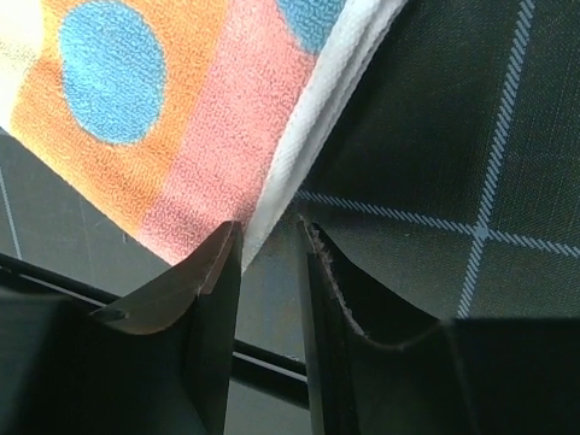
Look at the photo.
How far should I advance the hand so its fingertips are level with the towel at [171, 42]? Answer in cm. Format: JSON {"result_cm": 3.8}
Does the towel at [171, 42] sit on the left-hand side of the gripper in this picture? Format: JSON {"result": true}
